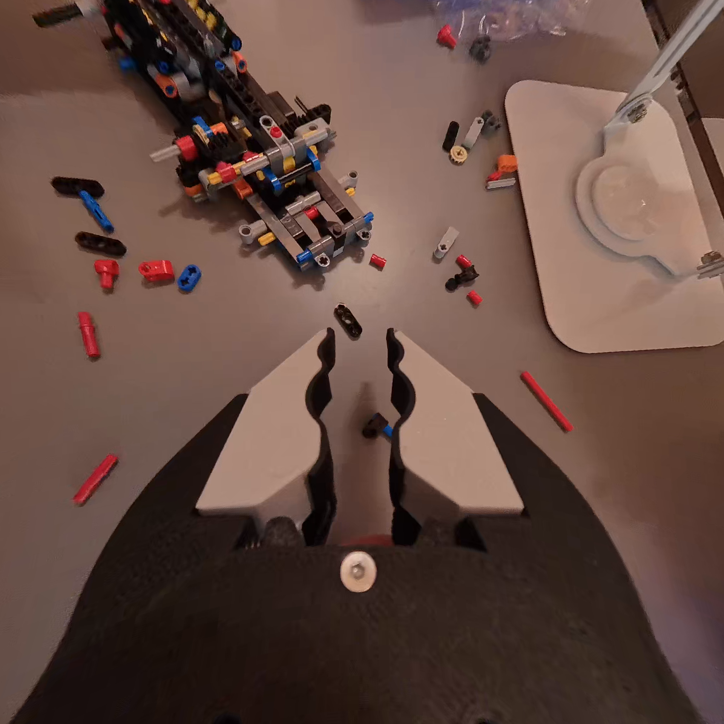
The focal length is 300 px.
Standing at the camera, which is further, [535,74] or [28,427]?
[535,74]

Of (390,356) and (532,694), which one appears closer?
(532,694)

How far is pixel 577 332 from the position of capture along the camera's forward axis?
213 mm

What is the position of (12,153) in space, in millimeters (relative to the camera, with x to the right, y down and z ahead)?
(-194, -116, 168)

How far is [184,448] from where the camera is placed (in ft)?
0.247

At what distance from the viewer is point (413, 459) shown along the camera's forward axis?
73 mm

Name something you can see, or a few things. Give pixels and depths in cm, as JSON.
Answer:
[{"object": "short black link", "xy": [347, 321], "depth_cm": 18.6}, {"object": "chassis", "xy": [250, 157], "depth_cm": 16.4}]

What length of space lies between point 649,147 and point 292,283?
12.66 inches

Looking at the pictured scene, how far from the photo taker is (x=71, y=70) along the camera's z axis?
0.600 feet

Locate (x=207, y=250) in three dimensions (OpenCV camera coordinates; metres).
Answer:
(-0.091, -0.066, 0.179)

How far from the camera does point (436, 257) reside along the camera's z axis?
207 millimetres

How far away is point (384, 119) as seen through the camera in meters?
0.219

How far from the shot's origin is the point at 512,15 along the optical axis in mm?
248

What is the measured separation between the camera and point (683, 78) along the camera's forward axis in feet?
0.962

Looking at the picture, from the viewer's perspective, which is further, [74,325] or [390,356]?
[74,325]

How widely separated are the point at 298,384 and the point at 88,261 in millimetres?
159

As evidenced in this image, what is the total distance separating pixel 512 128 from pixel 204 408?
0.297 m

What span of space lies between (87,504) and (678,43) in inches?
16.95
